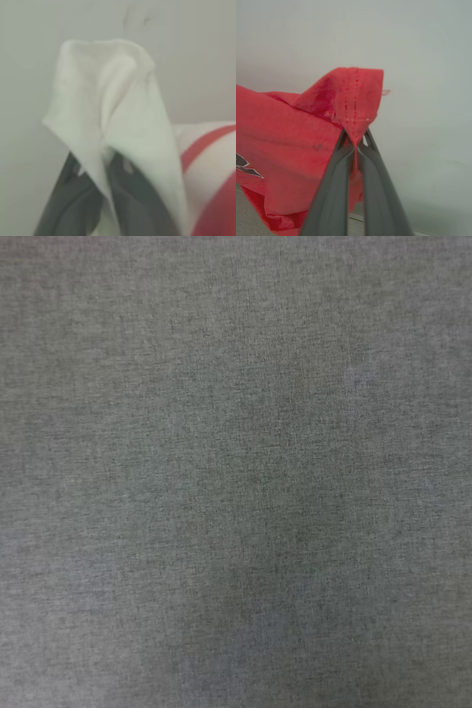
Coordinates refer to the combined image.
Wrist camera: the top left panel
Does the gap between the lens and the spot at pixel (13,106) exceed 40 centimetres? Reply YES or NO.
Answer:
NO
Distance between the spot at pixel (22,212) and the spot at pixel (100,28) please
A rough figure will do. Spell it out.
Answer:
fourteen centimetres
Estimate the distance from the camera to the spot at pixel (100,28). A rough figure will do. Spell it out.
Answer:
twenty centimetres
